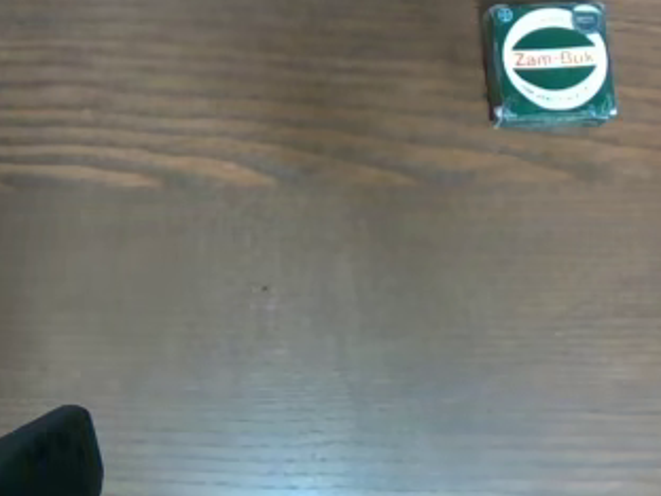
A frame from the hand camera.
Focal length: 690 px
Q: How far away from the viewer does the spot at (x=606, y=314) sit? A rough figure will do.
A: 14 in
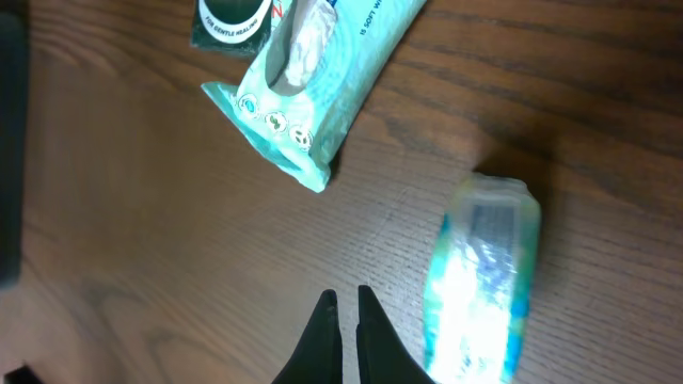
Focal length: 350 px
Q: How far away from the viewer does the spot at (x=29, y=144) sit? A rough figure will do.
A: 15 in
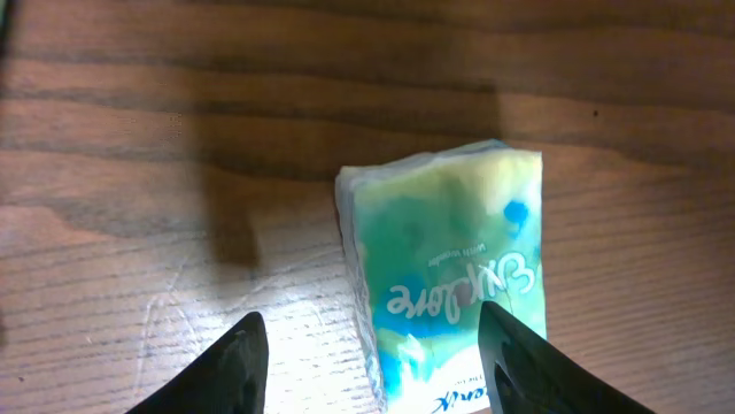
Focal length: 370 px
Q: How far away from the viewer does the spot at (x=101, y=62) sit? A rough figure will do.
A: 4 in
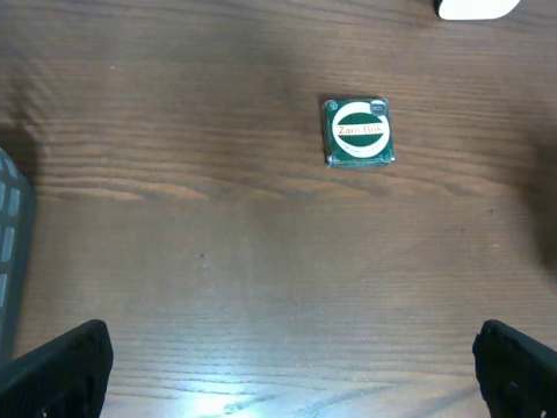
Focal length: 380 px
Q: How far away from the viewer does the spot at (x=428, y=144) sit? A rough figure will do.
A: 15 in
